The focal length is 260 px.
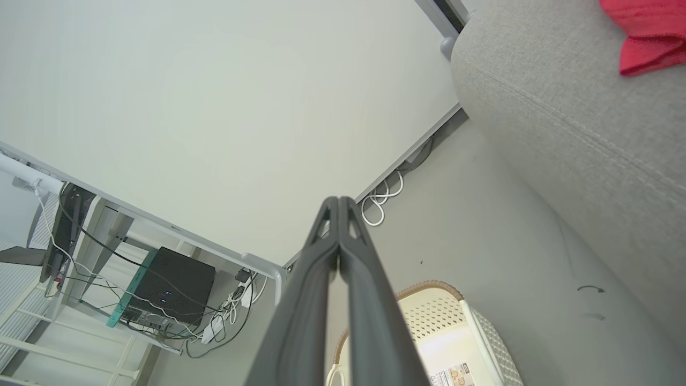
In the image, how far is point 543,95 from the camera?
219 millimetres

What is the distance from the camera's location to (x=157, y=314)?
151.7cm

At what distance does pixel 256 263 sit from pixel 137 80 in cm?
69.6

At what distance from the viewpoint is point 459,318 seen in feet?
1.566

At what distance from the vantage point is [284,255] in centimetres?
102.2

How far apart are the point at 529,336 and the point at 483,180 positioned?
13.47 inches

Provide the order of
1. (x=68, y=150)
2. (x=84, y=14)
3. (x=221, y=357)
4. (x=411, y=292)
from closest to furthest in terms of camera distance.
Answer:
1. (x=411, y=292)
2. (x=84, y=14)
3. (x=68, y=150)
4. (x=221, y=357)

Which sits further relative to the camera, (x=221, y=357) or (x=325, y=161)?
(x=221, y=357)

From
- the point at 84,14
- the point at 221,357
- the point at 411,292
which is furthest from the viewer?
the point at 221,357

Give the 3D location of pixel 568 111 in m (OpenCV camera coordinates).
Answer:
(0.176, -0.061, 0.196)

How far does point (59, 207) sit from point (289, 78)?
874mm

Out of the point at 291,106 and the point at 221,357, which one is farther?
the point at 221,357

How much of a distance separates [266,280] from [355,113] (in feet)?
3.201

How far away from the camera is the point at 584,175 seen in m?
0.189

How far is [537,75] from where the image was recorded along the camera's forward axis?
0.748ft

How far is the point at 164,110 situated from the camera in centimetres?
66.0

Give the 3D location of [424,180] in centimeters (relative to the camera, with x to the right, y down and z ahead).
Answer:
(25.0, -3.0, 78.6)

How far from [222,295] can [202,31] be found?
1.652 metres

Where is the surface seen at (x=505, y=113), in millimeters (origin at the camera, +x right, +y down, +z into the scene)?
(175, -82, 275)

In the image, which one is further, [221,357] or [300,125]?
[221,357]

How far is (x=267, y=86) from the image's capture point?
2.142 feet

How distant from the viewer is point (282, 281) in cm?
101.8

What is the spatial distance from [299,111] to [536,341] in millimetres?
683
